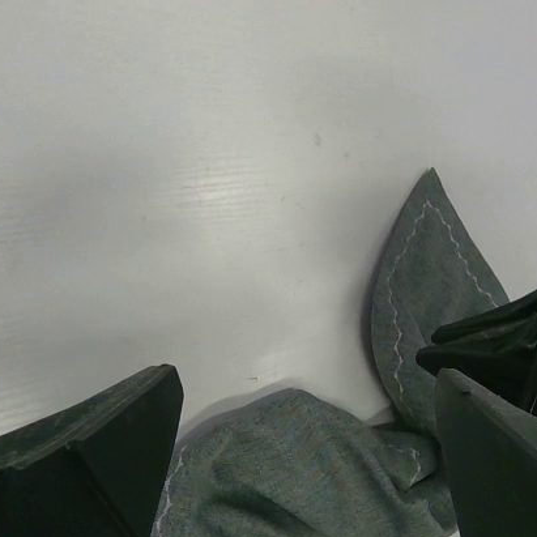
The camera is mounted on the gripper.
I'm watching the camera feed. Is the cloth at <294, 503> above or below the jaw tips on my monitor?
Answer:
Below.
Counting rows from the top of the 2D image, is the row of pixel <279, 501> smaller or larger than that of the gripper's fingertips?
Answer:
Larger.
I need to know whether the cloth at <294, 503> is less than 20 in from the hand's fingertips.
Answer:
Yes.
